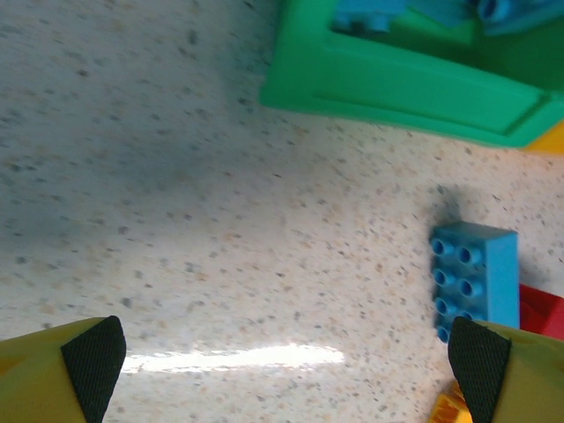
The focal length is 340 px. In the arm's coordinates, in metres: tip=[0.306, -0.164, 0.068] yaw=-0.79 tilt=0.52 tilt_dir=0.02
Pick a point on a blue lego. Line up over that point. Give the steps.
Blue lego: pixel (477, 262)
Spot straight below the gripper: (238, 278)
Offset right in the picture: about 0.103 m
Offset up in the picture: about 0.004 m
Picture right, in the arm's axes = (cos(yaw), sin(yaw)) = (cos(-0.79), sin(-0.79)) = (0.704, -0.710)
Picture up, in the arm's axes = (-sin(yaw), cos(yaw)) = (0.710, 0.704)
Move = offset right * picture right + offset up * picture up = 0.103 * (0.704, -0.710) + 0.004 * (0.710, 0.704) = (0.075, -0.070) m
Goal = tip + move = (0.306, -0.164) + (0.075, -0.070) = (0.381, -0.234) m
Length of the move = sqrt(0.075^2 + (-0.070)^2) = 0.103 m
Lined up before the move (within 0.02 m)? 0.103 >= 0.02, so no
